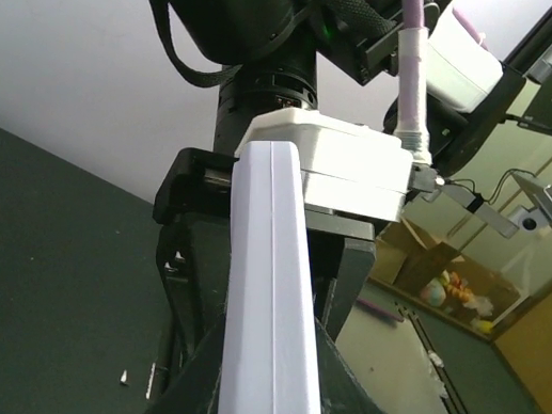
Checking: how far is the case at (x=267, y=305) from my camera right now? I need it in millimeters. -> 59 millimeters
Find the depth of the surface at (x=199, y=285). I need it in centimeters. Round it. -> 16 centimeters
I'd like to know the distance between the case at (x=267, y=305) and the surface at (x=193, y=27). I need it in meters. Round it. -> 0.16 meters
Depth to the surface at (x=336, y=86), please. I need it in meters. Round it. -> 0.72 meters
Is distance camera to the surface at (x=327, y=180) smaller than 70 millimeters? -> nope
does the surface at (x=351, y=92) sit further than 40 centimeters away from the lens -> yep
